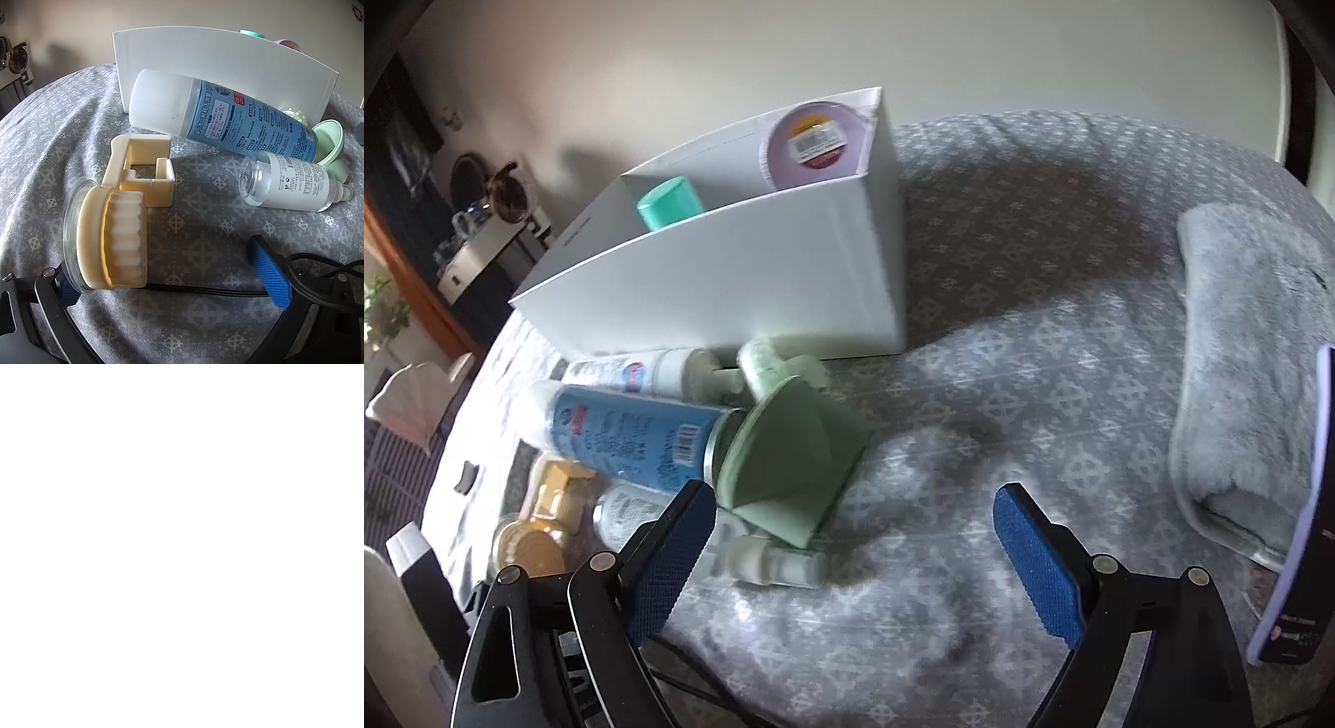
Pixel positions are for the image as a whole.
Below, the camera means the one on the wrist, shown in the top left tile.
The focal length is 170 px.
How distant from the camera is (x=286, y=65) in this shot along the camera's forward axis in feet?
0.50

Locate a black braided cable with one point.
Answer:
(204, 290)

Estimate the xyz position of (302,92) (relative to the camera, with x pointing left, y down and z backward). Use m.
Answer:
(-0.169, -0.125, -0.173)

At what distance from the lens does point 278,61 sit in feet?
0.49

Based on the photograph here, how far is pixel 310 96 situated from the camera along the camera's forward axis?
17.3 centimetres

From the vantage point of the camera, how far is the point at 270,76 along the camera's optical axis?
0.17 m

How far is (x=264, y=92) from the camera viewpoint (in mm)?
188

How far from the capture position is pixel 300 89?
170 mm

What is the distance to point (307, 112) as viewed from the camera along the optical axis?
0.634ft

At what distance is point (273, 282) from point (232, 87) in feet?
0.69

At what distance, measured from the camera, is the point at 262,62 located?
157mm

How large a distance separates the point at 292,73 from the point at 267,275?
23.0 cm

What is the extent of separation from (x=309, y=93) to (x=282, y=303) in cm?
25.4

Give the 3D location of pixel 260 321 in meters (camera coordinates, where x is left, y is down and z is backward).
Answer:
(-0.054, 0.092, -0.077)
